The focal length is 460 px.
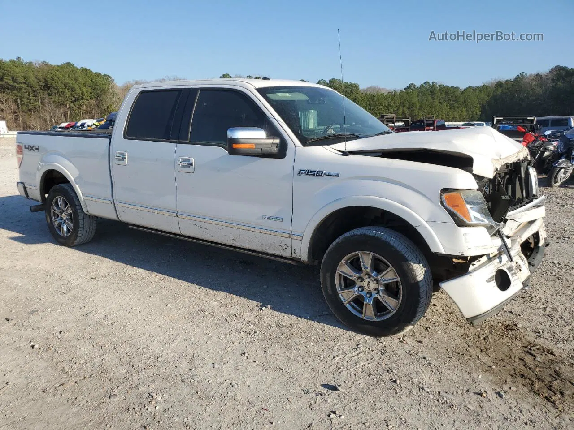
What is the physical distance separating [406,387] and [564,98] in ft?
208

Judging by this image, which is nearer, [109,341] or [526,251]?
[109,341]

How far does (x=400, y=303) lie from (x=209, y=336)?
58.0 inches

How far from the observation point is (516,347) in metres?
3.37

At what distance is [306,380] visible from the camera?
300 centimetres

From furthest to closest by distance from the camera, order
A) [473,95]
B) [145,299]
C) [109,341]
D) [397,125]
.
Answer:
1. [473,95]
2. [397,125]
3. [145,299]
4. [109,341]

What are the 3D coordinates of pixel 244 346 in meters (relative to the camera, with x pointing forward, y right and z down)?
(3.43, -0.32, 0.97)

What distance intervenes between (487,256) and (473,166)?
70cm

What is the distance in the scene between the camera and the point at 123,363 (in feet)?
10.5

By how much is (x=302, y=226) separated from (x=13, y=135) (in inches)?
1963

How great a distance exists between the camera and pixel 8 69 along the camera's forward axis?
72.5 m

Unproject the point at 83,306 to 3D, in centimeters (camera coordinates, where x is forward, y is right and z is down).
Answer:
(411, -182, 82)

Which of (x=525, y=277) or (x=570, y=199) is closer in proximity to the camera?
(x=525, y=277)

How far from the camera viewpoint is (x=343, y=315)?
3.65m

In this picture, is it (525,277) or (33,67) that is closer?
(525,277)

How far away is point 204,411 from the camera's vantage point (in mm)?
2680

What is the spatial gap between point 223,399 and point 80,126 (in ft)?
182

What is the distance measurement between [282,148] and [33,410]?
2532 mm

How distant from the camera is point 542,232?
419 cm

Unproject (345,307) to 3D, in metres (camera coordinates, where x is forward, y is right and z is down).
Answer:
(3.62, 0.46, 0.73)

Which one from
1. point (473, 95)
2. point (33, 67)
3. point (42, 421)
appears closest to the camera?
point (42, 421)

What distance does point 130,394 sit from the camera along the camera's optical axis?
9.32 feet

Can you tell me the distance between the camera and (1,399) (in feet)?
9.19
